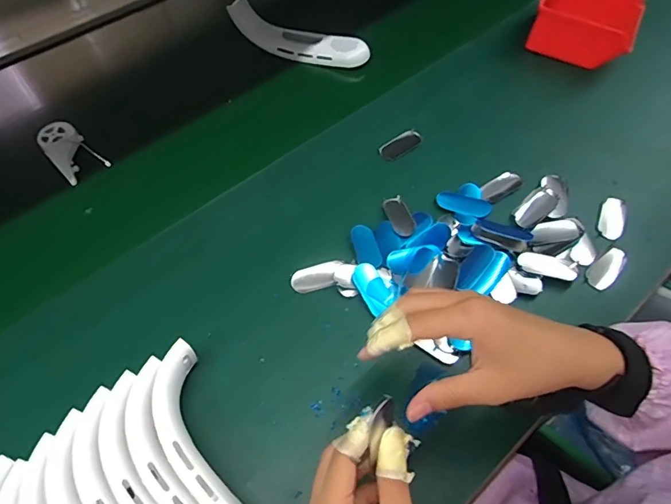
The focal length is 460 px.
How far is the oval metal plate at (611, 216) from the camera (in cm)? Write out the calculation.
Edge pixels: (616, 197), (608, 240)
True size ≈ 4.8 cm
Apparent size = √((616 - 608)² + (240 - 197)²) = 44 px
Distance = focal length × true size / apparent size = 460 × 4.8 / 44 = 50.2 cm
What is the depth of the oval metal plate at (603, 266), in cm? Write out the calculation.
Edge pixels: (624, 252), (590, 286)
True size ≈ 5.0 cm
Apparent size = √((624 - 590)² + (286 - 252)²) = 48 px
Distance = focal length × true size / apparent size = 460 × 5.0 / 48 = 47.9 cm
